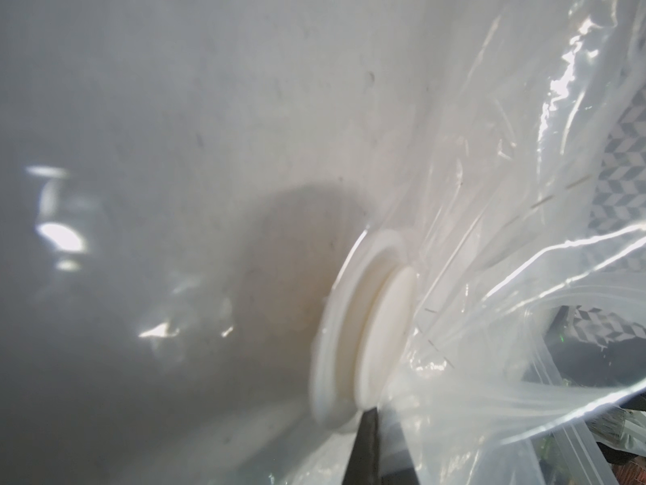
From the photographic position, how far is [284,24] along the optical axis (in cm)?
4.9

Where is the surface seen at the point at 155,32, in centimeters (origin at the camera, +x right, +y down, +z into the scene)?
(-2.5, -2.9, 4.3)

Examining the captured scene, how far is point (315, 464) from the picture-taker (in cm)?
10.9

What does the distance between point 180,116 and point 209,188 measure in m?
0.011

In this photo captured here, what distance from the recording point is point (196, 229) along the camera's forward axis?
0.051 meters

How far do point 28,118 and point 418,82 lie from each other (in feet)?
0.245

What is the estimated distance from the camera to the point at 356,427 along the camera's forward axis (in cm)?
10.8

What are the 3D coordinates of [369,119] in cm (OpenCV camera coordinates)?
(1.1, -2.7, 6.4)

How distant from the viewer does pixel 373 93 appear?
2.47 inches

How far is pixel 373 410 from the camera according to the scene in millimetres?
84

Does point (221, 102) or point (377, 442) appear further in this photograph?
point (377, 442)

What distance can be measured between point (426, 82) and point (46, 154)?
78mm

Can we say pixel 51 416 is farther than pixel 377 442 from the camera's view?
No

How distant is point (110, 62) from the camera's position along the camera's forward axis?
1.62 inches

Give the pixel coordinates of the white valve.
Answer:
(358, 332)

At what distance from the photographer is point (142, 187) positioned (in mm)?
46
